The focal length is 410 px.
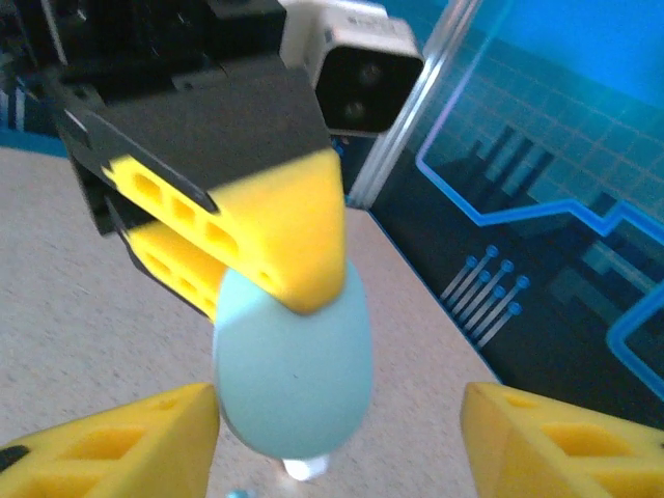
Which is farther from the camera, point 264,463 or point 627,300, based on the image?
point 627,300

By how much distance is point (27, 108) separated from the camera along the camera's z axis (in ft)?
1.961

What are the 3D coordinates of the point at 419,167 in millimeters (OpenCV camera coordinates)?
(176, -175, 830)

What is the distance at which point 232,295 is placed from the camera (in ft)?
0.327

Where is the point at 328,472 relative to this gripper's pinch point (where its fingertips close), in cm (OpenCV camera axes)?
(-0.6, 17.0, 28.3)

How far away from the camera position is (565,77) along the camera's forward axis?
0.593 metres

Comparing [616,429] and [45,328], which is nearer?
[616,429]

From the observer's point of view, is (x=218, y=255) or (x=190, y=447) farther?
(x=218, y=255)

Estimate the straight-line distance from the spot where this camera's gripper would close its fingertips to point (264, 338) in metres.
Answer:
0.023

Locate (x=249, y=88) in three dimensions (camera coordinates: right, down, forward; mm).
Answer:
(-21, -42, 102)

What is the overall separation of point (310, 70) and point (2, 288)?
397 millimetres

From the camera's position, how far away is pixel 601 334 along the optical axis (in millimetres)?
528

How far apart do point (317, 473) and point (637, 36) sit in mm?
648

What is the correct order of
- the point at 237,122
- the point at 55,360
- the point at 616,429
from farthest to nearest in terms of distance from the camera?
the point at 55,360 → the point at 237,122 → the point at 616,429

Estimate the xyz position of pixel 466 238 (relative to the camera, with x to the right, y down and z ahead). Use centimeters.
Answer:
(23.5, -2.7, 71.8)

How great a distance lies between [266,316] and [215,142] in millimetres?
43

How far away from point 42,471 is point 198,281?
0.068 metres

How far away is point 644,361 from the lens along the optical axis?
486mm

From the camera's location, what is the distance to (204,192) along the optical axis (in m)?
0.088

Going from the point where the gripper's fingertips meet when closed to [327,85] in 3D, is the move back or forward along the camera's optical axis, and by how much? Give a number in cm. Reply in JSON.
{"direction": "forward", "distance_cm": 6.1}

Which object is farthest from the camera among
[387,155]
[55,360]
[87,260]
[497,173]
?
[387,155]

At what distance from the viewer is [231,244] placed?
0.100 m

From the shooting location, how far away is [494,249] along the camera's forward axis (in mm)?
669

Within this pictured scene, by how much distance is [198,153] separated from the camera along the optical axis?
0.092 meters

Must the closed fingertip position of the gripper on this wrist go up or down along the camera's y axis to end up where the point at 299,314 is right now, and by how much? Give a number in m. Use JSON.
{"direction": "up", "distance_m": 0.019}

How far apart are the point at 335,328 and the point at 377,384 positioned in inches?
16.40
